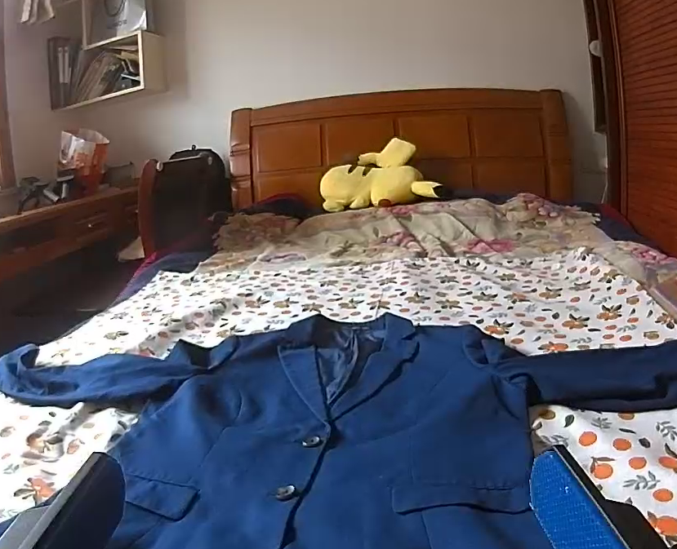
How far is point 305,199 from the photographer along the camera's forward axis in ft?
6.887

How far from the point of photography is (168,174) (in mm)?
1583

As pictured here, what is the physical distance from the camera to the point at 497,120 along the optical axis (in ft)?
6.650

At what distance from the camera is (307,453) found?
50.0cm

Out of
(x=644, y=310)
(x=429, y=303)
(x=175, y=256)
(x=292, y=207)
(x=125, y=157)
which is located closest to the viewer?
(x=644, y=310)

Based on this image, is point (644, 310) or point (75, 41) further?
point (75, 41)

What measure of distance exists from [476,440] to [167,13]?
249.3cm

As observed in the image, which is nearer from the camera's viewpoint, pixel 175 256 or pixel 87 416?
pixel 87 416

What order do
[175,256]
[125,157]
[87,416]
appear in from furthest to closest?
1. [125,157]
2. [175,256]
3. [87,416]

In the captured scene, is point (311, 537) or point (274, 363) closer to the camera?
point (311, 537)

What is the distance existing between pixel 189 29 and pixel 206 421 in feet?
7.327

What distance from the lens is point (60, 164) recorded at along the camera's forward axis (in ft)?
6.673

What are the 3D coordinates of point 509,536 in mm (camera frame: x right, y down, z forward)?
(132, 196, 327)

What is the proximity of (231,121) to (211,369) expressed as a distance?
177.5 cm

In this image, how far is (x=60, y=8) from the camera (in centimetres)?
204.2

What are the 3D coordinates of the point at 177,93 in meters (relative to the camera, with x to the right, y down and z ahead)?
(-0.791, -0.913, 2.297)

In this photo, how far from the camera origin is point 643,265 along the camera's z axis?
904 millimetres

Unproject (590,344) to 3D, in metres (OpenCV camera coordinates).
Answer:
(0.393, 0.104, 0.708)

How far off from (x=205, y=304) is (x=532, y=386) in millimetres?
709

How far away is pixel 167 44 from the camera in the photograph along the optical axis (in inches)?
88.16

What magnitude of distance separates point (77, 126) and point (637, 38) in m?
2.629

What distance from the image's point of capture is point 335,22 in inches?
83.29

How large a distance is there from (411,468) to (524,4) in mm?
2218
